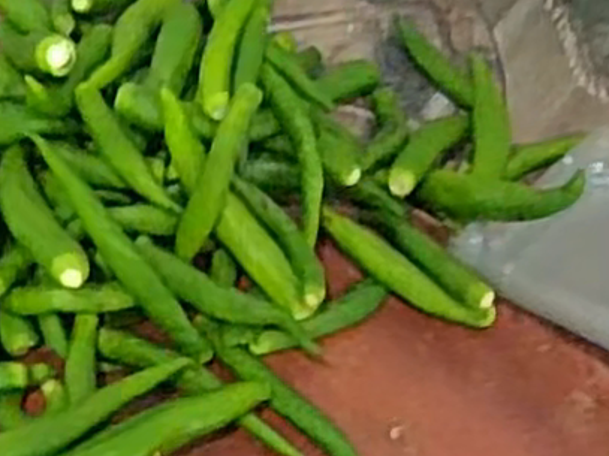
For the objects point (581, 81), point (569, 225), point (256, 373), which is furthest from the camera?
point (581, 81)

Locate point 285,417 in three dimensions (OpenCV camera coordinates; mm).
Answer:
(-9, 90, 505)

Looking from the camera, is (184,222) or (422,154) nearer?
(184,222)

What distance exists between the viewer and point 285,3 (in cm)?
71.4

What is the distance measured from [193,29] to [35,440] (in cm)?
24.1

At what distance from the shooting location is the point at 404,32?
27.46 inches

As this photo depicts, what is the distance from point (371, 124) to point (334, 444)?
0.22 metres

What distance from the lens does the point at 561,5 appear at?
2.359 ft

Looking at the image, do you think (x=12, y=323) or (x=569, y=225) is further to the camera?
(x=569, y=225)

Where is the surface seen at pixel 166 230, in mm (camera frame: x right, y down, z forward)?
(-68, 1, 530)

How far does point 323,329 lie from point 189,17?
0.607ft

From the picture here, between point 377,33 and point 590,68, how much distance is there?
129 mm

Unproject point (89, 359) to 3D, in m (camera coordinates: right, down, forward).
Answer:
(-0.103, 0.063, 0.507)

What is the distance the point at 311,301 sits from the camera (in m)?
0.51

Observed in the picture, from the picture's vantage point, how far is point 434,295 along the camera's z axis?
1.757 ft

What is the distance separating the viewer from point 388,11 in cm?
71.1

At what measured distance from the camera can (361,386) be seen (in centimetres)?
53.0

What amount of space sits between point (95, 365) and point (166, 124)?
12.3cm

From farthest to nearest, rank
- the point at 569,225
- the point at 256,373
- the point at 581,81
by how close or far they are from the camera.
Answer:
the point at 581,81
the point at 569,225
the point at 256,373

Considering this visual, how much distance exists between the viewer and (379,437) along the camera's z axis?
1.682 feet

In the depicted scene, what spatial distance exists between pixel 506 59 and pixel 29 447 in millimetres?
392

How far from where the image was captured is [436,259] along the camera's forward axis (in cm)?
54.6
